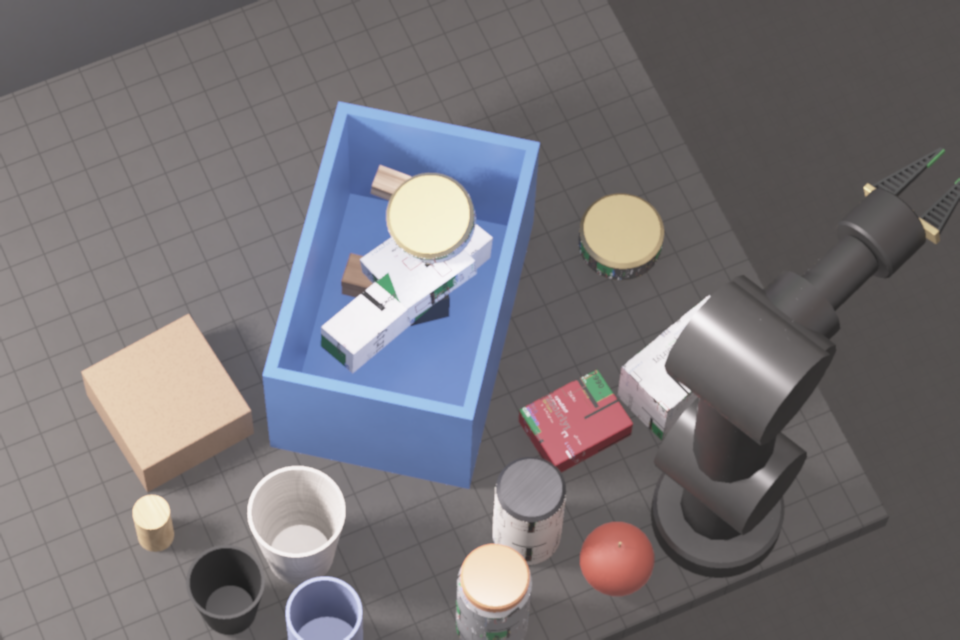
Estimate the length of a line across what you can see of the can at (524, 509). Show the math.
True span ≈ 6.4 cm
Endpoints: (494, 506), (563, 514)
Span in pixels = √((563 − 494)² + (514 − 506)²) = 69 px
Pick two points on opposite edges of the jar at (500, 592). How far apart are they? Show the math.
True span ≈ 6.8 cm
Endpoints: (457, 592), (530, 592)
Span in pixels = 530 − 457 = 73 px
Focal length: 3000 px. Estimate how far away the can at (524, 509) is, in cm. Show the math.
Distance from the camera = focal length × true span / span in pixels = 3000 × 6.4 / 69 = 278.3 cm
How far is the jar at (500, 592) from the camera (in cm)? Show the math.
Distance from the camera = focal length × true span / span in pixels = 3000 × 6.8 / 73 = 279.5 cm
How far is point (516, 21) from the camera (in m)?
3.156
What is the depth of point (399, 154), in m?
2.962
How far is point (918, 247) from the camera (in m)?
2.717
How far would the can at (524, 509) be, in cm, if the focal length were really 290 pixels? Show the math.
Distance from the camera = focal length × true span / span in pixels = 290 × 6.4 / 69 = 26.9 cm
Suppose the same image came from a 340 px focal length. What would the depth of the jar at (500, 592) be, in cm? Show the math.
Distance from the camera = focal length × true span / span in pixels = 340 × 6.8 / 73 = 31.7 cm
